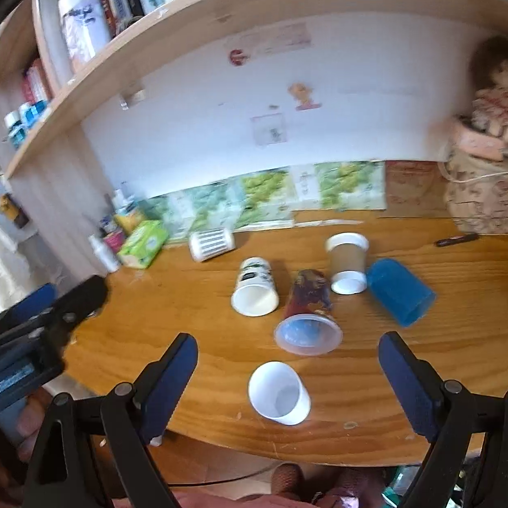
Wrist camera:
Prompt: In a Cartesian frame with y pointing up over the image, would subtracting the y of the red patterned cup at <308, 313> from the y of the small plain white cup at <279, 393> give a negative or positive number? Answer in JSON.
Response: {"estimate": "negative"}

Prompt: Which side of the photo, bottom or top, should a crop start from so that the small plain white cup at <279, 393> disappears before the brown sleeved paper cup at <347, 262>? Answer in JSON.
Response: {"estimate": "bottom"}

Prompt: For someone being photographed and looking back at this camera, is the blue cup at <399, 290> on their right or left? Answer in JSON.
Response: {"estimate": "left"}

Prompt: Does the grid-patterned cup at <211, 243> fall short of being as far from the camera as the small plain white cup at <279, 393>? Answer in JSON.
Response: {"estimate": "no"}

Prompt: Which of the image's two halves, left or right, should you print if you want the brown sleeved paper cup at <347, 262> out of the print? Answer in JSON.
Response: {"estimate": "left"}

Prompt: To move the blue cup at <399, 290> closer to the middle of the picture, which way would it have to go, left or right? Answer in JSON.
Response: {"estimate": "left"}

